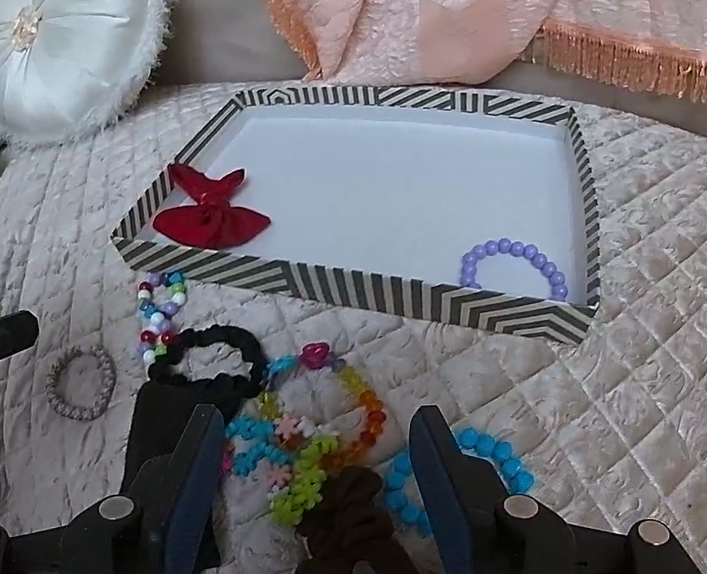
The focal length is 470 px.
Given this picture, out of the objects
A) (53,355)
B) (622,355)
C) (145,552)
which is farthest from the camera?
(53,355)

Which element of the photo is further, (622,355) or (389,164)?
(389,164)

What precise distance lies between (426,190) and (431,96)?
110 mm

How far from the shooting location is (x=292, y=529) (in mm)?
196

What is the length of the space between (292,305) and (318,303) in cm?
1.7

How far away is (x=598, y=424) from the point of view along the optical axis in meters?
0.216

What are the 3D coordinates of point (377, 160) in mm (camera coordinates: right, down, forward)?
(22, -108, 387)

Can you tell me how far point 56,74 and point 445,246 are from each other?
1.774ft

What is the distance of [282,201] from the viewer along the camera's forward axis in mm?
364

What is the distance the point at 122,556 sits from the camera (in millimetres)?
62

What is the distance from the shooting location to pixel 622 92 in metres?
0.407

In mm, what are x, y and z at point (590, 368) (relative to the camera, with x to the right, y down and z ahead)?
(136, 45, 239)

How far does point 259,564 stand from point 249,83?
2.002ft

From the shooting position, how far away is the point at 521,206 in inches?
13.03

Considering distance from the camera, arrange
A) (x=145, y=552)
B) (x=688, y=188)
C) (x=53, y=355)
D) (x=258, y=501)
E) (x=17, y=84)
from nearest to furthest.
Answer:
(x=145, y=552) → (x=258, y=501) → (x=53, y=355) → (x=688, y=188) → (x=17, y=84)

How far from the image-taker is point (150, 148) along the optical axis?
0.481 metres

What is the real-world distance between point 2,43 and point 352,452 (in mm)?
751

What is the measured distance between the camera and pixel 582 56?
1.285ft

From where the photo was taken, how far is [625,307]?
0.263 meters

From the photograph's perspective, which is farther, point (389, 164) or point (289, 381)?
point (389, 164)

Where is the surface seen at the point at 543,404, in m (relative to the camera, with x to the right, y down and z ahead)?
(0.103, 0.062, 0.230)

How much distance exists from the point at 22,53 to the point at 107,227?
38.3cm

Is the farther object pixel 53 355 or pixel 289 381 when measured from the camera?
pixel 53 355
